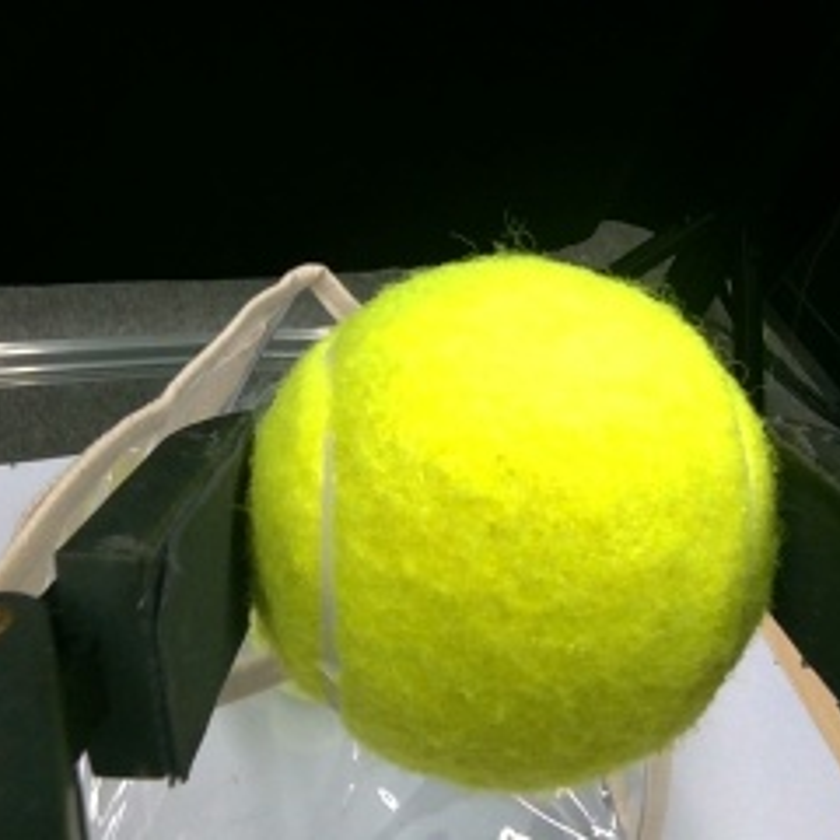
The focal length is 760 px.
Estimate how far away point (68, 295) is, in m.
1.359
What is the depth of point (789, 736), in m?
0.387
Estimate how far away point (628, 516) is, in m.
0.071
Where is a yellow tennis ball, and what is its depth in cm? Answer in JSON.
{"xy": [512, 488], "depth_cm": 6.9}
